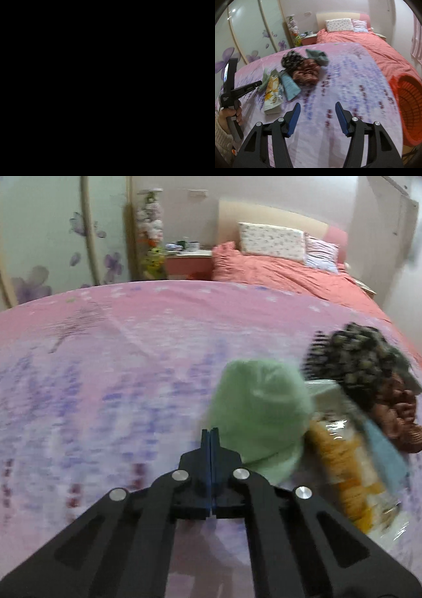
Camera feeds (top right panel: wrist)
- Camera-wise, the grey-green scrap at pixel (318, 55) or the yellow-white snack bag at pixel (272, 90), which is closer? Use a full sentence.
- Of the grey-green scrap at pixel (318, 55) and the yellow-white snack bag at pixel (272, 90), nearest the camera position is the yellow-white snack bag.
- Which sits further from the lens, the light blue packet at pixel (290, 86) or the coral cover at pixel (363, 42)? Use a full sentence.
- Between the coral cover at pixel (363, 42) and the light blue packet at pixel (290, 86), the one lying at greater depth is the coral cover.
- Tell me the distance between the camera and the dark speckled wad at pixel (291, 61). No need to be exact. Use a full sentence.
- Measured from the camera, the dark speckled wad at pixel (291, 61) is 0.21 meters away.
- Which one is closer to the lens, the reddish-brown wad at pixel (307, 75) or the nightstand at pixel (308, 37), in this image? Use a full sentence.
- Measured from the camera, the closer of the reddish-brown wad at pixel (307, 75) and the nightstand at pixel (308, 37) is the reddish-brown wad.
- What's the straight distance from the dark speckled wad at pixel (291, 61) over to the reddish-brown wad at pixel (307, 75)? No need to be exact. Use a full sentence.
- From the dark speckled wad at pixel (291, 61) to the reddish-brown wad at pixel (307, 75) it is 0.07 meters.
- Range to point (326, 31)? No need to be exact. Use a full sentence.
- Point (326, 31) is at a depth of 1.65 meters.
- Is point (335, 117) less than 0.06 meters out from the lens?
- no
